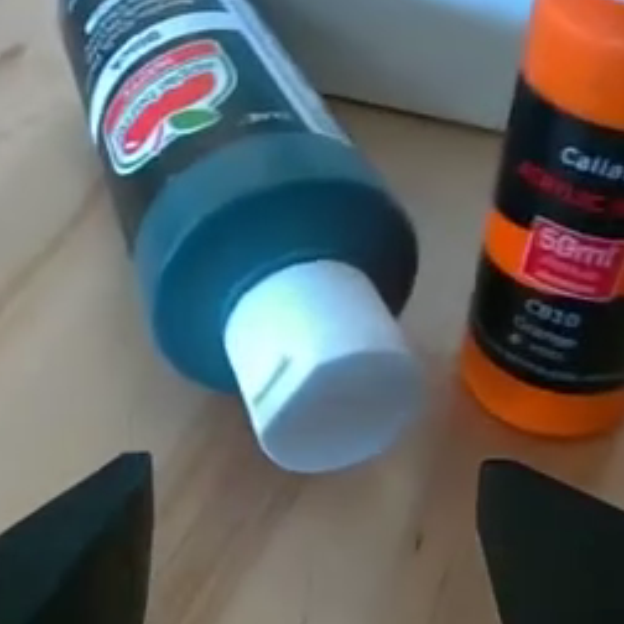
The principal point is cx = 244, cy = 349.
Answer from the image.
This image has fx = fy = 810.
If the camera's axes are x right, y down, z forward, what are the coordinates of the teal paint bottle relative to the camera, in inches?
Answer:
[0.1, -0.7, 4.9]
